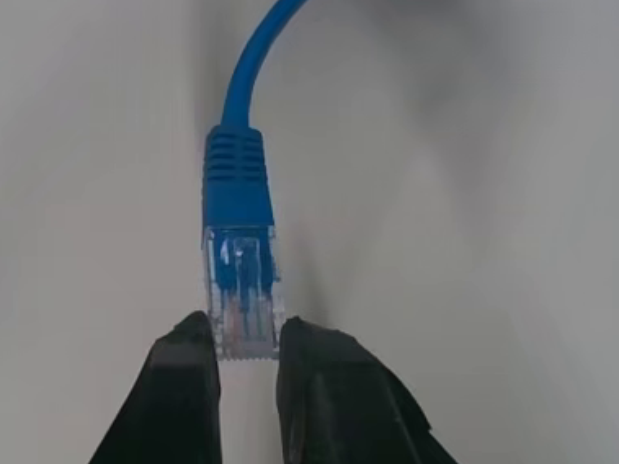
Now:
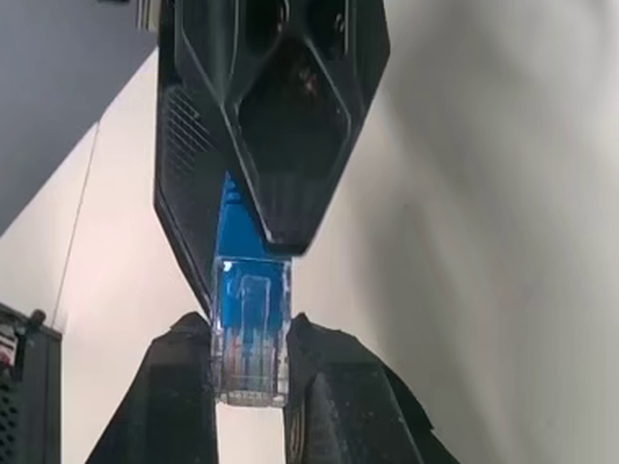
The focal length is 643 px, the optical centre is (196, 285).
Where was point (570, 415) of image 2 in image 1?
[433, 308]
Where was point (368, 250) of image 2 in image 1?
hidden
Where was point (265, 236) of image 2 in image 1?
moved
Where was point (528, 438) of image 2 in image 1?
[392, 325]
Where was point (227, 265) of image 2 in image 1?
moved
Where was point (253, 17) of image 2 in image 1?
moved
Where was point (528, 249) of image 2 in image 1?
[416, 157]
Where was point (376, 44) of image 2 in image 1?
moved
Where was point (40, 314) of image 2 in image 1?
out of view
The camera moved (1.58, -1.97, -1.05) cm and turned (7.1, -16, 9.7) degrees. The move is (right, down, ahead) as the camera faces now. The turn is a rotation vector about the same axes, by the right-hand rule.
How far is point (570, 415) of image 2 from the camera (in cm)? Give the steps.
Same point in image 1: (433, 308)
Lens distortion: small
Without the rotation = (433, 308) rotated by (-7.1, 16, -9.7) degrees = (678, 334)
Shift in x = 678 - 570 = 108 px
Pixels from centre = 678 - 196 = 482 px
Depth = (focal length * move right - pixels from centre * move ahead) / shift = (643 * 1.58 - 482 * (-1.05)) / 108 = (1015.94 - (-506.1)) / 108 = 1522.04 / 108 = 14.1 cm
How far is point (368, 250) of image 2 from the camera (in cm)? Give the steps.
Same point in image 1: hidden, so can't triangulate
Estimated depth ≈ 22.3 cm
